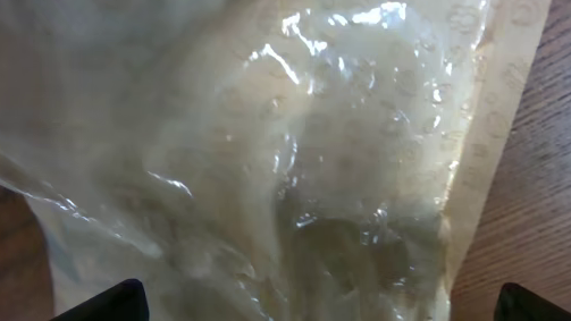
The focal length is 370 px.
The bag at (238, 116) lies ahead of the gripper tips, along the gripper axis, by 2.5 cm.
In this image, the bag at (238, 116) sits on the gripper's left.
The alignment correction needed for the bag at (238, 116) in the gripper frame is 2.2 cm to the left and 4.1 cm up.
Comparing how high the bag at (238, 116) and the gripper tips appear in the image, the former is higher.
